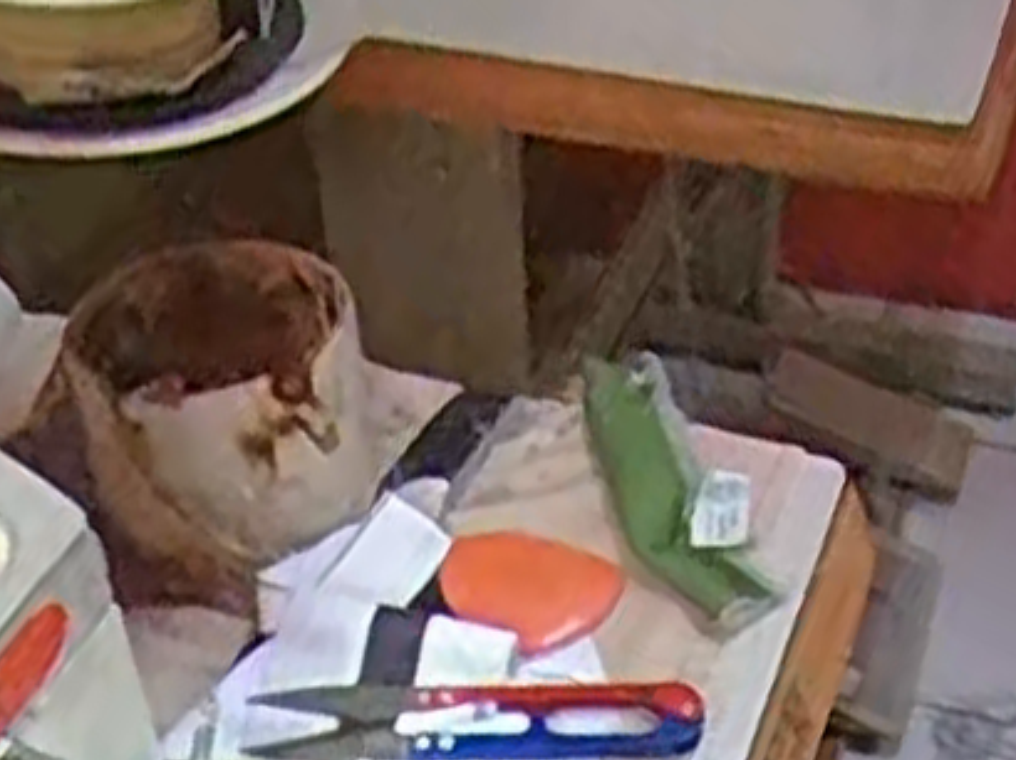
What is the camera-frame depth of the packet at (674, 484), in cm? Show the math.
Edge pixels: (635, 358), (734, 633)
Real span across the view ~ 9.1 cm
Apparent span = sqrt((734 - 635)**2 + (633 - 358)**2) = 292 px
Focal length ~ 1750 px
Distance = focal length * real span / apparent span = 1750 * 9.1 / 292 = 54.5 cm
